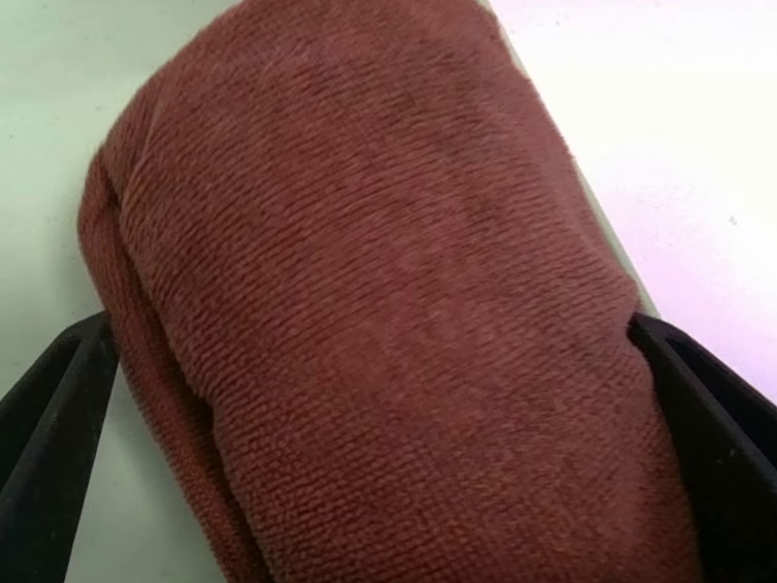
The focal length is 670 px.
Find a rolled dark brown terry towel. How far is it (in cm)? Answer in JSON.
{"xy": [378, 373], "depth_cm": 8.7}
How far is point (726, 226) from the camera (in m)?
0.160
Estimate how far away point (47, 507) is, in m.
0.089
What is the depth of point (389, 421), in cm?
8.5
